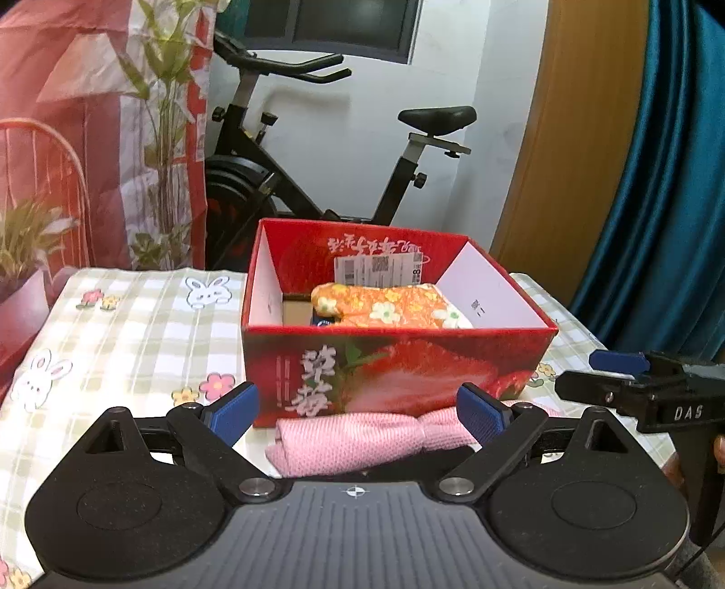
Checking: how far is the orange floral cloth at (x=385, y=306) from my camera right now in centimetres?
Approx. 42 cm.
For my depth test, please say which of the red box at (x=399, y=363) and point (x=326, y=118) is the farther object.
Point (x=326, y=118).
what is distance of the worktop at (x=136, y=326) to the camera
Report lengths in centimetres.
Approx. 39 cm.
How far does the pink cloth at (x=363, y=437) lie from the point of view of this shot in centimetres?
Approx. 28 cm.
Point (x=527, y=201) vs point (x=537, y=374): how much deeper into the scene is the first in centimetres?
Approx. 30 cm.
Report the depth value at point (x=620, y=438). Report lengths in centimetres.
Approx. 6 cm.
